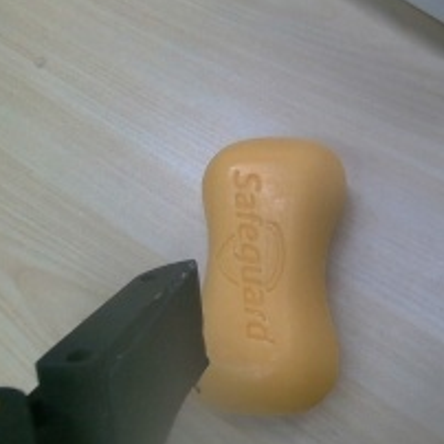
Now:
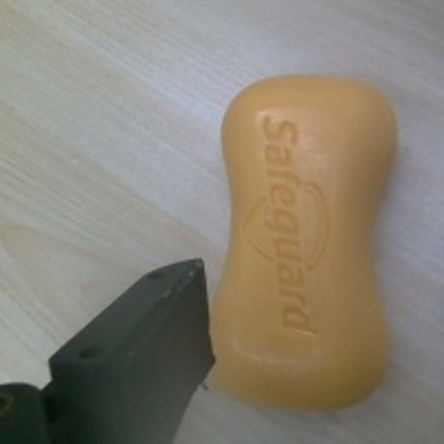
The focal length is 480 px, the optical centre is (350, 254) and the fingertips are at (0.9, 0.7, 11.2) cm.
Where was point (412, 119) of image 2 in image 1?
[361, 172]
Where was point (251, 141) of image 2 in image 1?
[224, 190]
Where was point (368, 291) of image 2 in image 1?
[319, 309]
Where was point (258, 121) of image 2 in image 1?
[230, 174]
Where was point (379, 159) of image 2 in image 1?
[329, 202]
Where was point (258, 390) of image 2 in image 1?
[224, 395]
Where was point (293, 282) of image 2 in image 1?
[255, 301]
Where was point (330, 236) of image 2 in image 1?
[286, 264]
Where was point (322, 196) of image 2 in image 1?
[280, 232]
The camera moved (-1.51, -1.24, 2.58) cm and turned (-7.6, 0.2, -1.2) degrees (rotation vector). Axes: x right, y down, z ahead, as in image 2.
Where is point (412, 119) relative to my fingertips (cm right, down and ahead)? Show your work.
Match in image 1: (361, 172)
Lens distortion: small
Without the rotation = (361, 172) rotated by (7.6, -0.2, 1.2) degrees = (362, 105)
Disparity in x = 362 - 412 = -50 px
Pixels from centre = 362 - 350 = 12 px
Depth = (focal length * move right - pixels from centre * move ahead) / disparity = (480 * (-1.51) - 12 * 2.58) / (-50) = (-724.8 - 30.96) / (-50) = -755.76 / (-50) = 15.1 cm
Right of the camera = (x - centre x) * depth / focal length = (412 - 350) * 15.1 / 480 = 2.0 cm
Down from the camera = (y - centre y) * depth / focal length = (119 - 254) * 15.1 / 480 = -4.2 cm
From the fingertips = (right, down, depth) - fingertips = (2.0, -4.2, 15.1) - (0.9, 0.7, 11.2) = (1.1, -4.9, 3.9) cm
Between the fingers? no
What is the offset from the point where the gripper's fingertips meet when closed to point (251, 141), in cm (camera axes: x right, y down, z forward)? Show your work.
Match in image 1: (224, 190)
Lens distortion: small
Without the rotation = (224, 190) rotated by (7.6, -0.2, 1.2) degrees = (221, 121)
Disparity in x = 221 - 251 = -30 px
Pixels from centre = 221 - 350 = -129 px
Depth = (focal length * move right - pixels from centre * move ahead) / disparity = (480 * (-1.51) - (-129) * 2.58) / (-30) = (-724.8 - (-332.82)) / (-30) = -391.98 / (-30) = 13.1 cm
Right of the camera = (x - centre x) * depth / focal length = (251 - 350) * 13.1 / 480 = -2.7 cm
Down from the camera = (y - centre y) * depth / focal length = (141 - 254) * 13.1 / 480 = -3.1 cm
From the fingertips = (right, down, depth) - fingertips = (-2.7, -3.1, 13.1) - (0.9, 0.7, 11.2) = (-3.6, -3.8, 1.9) cm
Between the fingers? no
